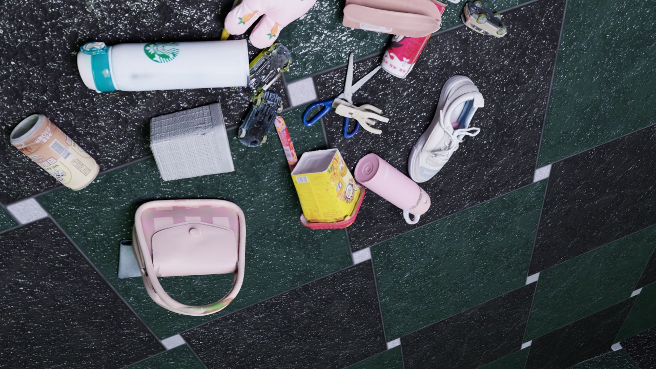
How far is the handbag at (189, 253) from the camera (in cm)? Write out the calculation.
Opposite edges: (189, 199), (189, 315)
Actual size across the view ≈ 20.1 cm
Size in the image = 315 − 199 = 116 px
Focal length ≈ 470 px
Depth = focal length × actual size ÷ size in the image = 470 × 20.1 ÷ 116 = 81.4 cm
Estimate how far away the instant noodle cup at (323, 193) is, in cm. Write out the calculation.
Opposite edges: (329, 149), (329, 228)
Actual size across the view ≈ 15.1 cm
Size in the image = 228 − 149 = 79 px
Depth = focal length × actual size ÷ size in the image = 470 × 15.1 ÷ 79 = 89.8 cm
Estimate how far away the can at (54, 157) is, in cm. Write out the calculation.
Opposite edges: (19, 122), (92, 180)
Actual size across the view ≈ 14.0 cm
Size in the image = √((92 − 19)² + (180 − 122)²) = 93 px
Depth = focal length × actual size ÷ size in the image = 470 × 14.0 ÷ 93 = 70.8 cm
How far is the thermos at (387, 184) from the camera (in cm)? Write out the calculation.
Opposite edges: (359, 159), (424, 213)
Actual size across the view ≈ 17.6 cm
Size in the image = √((424 − 359)² + (213 − 159)²) = 85 px
Depth = focal length × actual size ÷ size in the image = 470 × 17.6 ÷ 85 = 97.3 cm
